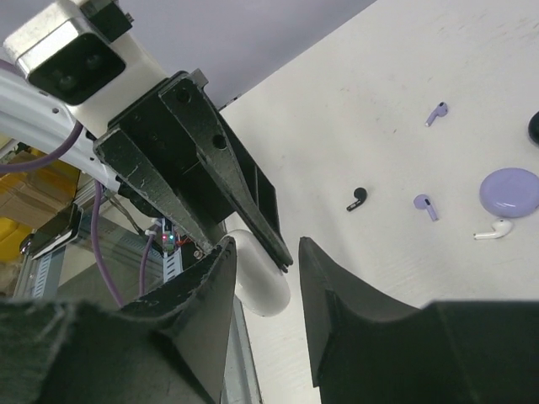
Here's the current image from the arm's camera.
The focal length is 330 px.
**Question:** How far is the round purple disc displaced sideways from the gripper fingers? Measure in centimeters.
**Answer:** 22.3 cm right

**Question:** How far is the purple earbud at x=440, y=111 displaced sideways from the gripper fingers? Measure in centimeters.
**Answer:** 20.6 cm right

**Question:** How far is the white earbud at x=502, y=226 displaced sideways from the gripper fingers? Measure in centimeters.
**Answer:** 21.5 cm right

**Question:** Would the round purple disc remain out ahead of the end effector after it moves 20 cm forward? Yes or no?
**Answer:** no

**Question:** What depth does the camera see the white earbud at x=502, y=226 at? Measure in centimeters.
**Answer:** 30.0 cm

